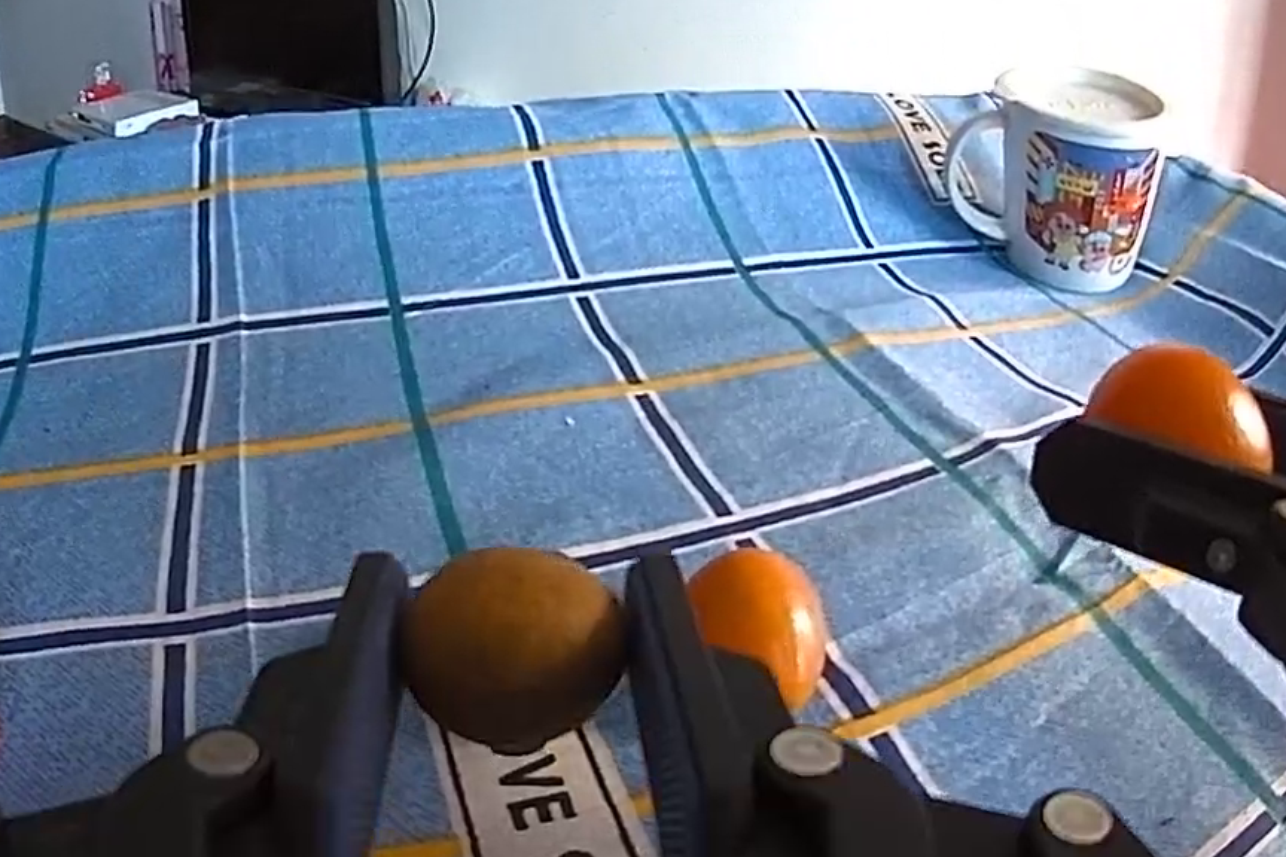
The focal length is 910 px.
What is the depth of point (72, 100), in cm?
313.2
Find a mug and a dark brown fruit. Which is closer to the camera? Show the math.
Mug: at (1081, 136), depth ~ 35.1 cm
Dark brown fruit: at (511, 646), depth ~ 10.2 cm
Compare the depths: 10.2 < 35.1
Closer to the camera: dark brown fruit
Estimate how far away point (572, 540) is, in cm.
24.8
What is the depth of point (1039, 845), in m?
0.061
